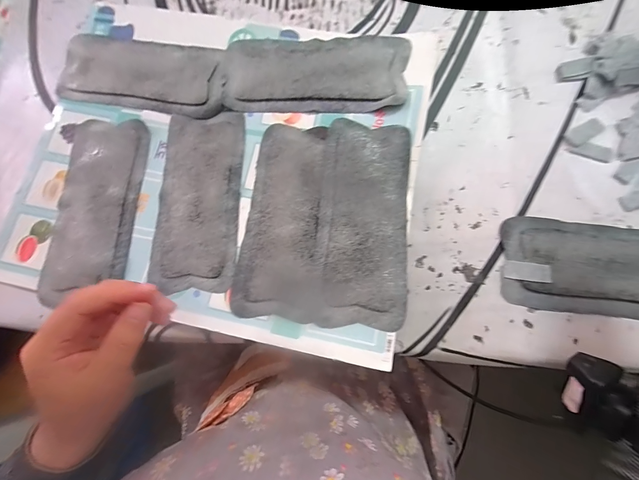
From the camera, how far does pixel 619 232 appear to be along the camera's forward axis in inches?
12.61

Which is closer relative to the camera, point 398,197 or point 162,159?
point 398,197

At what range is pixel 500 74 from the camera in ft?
1.201

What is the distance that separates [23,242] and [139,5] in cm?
34.9

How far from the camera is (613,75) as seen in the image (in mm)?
344

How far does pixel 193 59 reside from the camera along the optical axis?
37.1 cm

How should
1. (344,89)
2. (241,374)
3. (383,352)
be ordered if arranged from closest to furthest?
(383,352) → (344,89) → (241,374)

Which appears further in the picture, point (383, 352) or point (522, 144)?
point (522, 144)

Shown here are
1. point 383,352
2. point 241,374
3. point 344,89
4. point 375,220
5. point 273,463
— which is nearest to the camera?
point 273,463

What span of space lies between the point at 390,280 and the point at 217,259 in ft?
0.617

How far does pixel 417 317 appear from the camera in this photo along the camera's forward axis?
0.308 metres

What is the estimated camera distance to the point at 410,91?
1.098 feet

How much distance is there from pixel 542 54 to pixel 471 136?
15.1 centimetres

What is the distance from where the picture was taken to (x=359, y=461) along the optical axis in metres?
0.241

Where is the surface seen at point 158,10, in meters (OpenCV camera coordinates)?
(-0.223, -0.319, 0.399)

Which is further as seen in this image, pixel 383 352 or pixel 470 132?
pixel 470 132

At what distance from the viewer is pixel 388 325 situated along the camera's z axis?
11.22 inches

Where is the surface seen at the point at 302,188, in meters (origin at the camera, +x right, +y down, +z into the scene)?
(-0.019, -0.059, 0.330)

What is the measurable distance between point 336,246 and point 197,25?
14.25 inches

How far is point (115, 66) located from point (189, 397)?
0.472 meters

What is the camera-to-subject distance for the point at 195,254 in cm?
31.8

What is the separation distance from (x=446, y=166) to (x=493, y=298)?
0.523 feet

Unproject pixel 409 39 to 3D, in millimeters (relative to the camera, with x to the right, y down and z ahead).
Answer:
(108, -239, 342)
